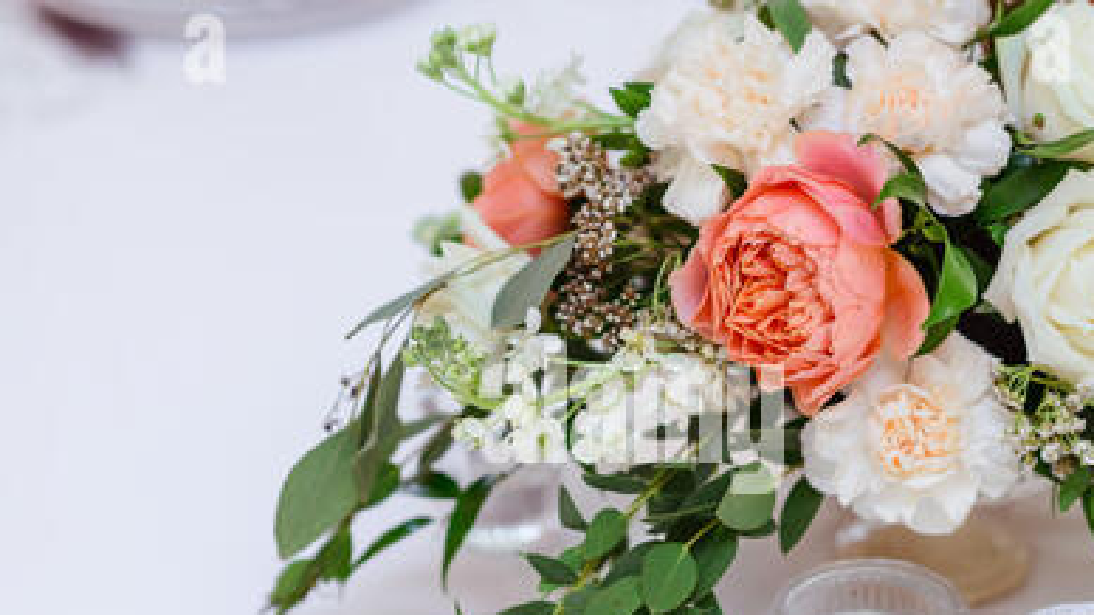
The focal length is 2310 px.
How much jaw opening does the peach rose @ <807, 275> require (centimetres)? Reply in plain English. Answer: Just about 8.4 cm.
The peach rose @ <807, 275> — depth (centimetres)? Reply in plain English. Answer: Looks like 72.3 cm.
